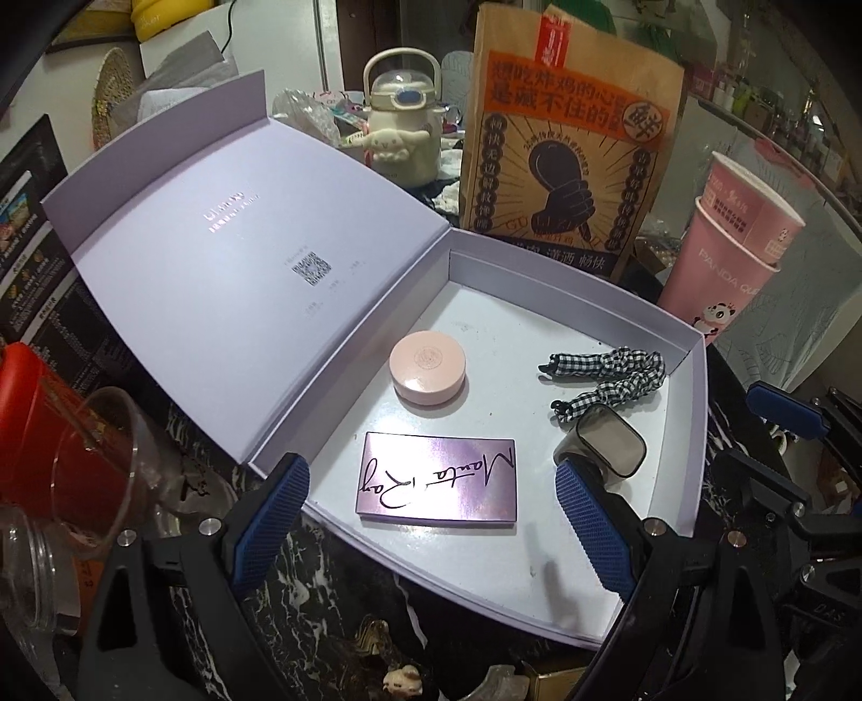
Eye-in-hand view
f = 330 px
Which one is closer to the lens, the open lilac box or the brown paper bag, in this image?
The open lilac box.
Which one is closer to the lens, the checked scrunchie or the cream kettle, in this image?
The checked scrunchie.
Compute the norm of the vector from the open lilac box seen at (x=692, y=431) to the cream kettle seen at (x=401, y=118). Measure in inches.
16 inches.
Can you estimate how wide the round pink compact actually is? Measure in inches.
2 inches.
